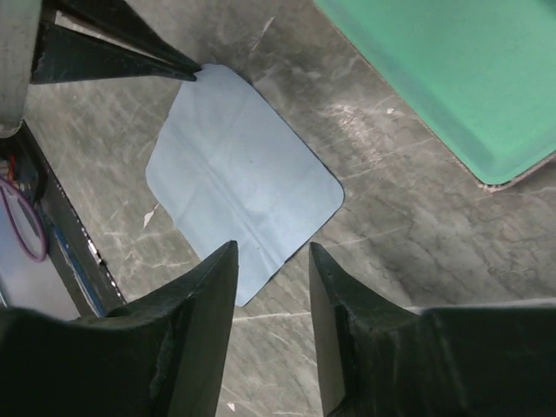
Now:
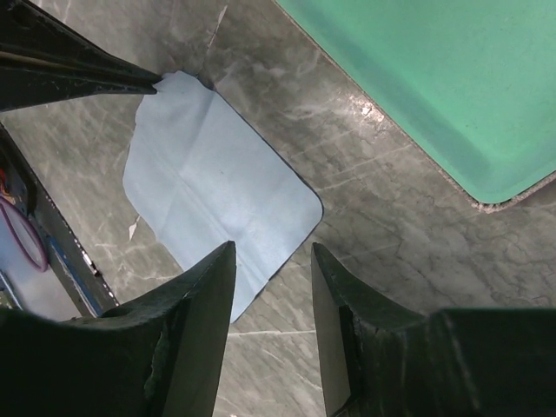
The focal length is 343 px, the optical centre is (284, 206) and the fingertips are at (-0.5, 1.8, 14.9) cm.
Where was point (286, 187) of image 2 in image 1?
[312, 175]
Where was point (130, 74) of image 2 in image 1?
[179, 61]
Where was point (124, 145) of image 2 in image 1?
[153, 136]
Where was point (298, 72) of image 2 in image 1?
[333, 76]
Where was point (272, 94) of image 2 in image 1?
[307, 93]
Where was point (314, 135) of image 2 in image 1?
[342, 131]
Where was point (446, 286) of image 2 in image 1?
[449, 263]
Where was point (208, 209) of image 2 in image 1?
[232, 196]
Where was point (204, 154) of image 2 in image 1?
[235, 144]
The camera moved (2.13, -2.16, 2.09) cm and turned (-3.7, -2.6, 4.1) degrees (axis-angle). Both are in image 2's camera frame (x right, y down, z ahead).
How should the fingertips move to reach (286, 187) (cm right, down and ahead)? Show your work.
Match in image 1: (312, 175)
Lens distortion: small
With the camera's turn undone = (312, 175) rotated by (3.7, 2.6, -4.1) degrees = (325, 150)
Shift in x = 325 - 286 = 39 px
Pixels from centre = 325 - 284 = 41 px
Depth = (focal length · move right - pixels from centre · move ahead) / shift = (343 · 2.13 - 41 · 2.09) / 39 = (730.59 - 85.69) / 39 = 644.9 / 39 = 16.5 cm
Right of the camera = (x - centre x) · depth / focal length = (286 - 284) · 16.5 / 343 = 0.1 cm
Down from the camera = (y - centre y) · depth / focal length = (187 - 206) · 16.5 / 343 = -0.9 cm
From the fingertips = (right, down, depth) - fingertips = (0.1, -0.9, 16.5) - (-0.5, 1.8, 14.9) = (0.6, -2.7, 1.6) cm
Would the fingertips close on that exact spot? no
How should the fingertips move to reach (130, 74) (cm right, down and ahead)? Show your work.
Match in image 1: (179, 61)
Lens distortion: small
With the camera's turn undone = (179, 61) rotated by (3.7, 2.6, -4.1) degrees = (182, 44)
Shift in x = 182 - 130 = 52 px
Pixels from centre = 182 - 284 = -102 px
Depth = (focal length · move right - pixels from centre · move ahead) / shift = (343 · 2.13 - (-102) · 2.09) / 52 = (730.59 - (-213.18)) / 52 = 943.77 / 52 = 18.1 cm
Right of the camera = (x - centre x) · depth / focal length = (130 - 284) · 18.1 / 343 = -8.1 cm
Down from the camera = (y - centre y) · depth / focal length = (74 - 206) · 18.1 / 343 = -7.0 cm
From the fingertips = (right, down, depth) - fingertips = (-8.1, -7.0, 18.1) - (-0.5, 1.8, 14.9) = (-7.6, -8.8, 3.2) cm
Would the fingertips close on that exact spot? no
